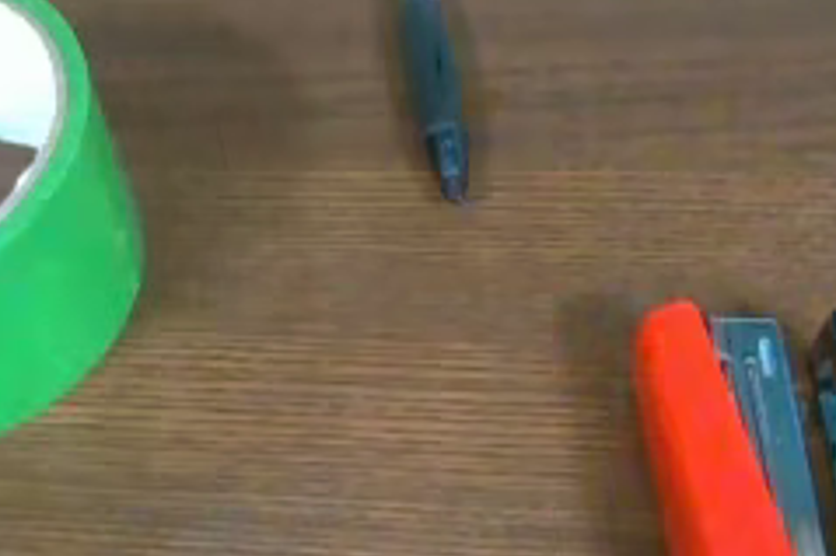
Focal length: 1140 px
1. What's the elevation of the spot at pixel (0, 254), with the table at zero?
4.8 centimeters.
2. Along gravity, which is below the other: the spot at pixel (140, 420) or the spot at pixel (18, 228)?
The spot at pixel (140, 420).
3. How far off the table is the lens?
20.3 centimeters.
